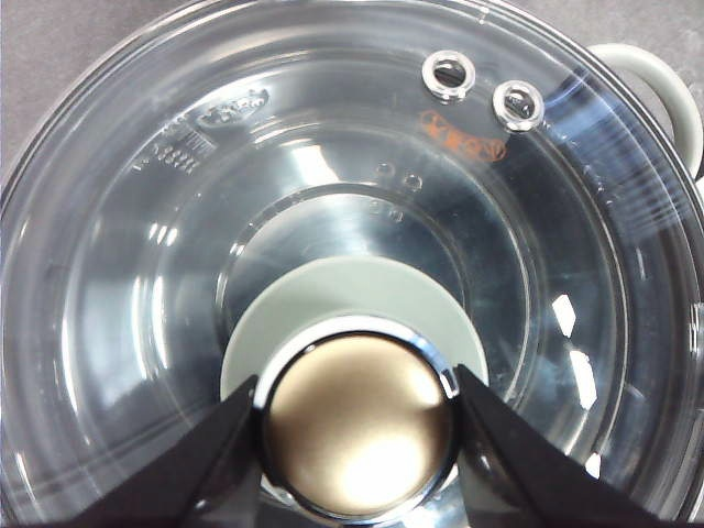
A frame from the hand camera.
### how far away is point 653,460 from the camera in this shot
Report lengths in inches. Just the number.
7.1

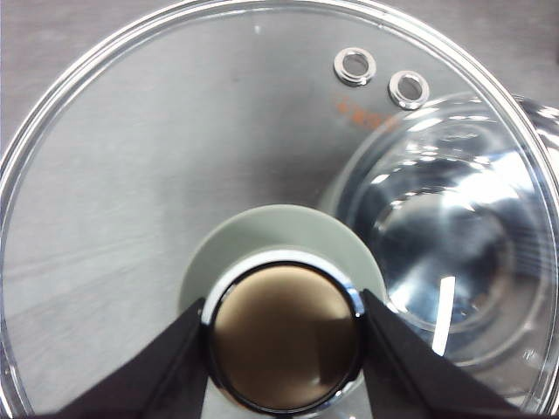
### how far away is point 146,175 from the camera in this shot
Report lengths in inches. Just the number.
17.0

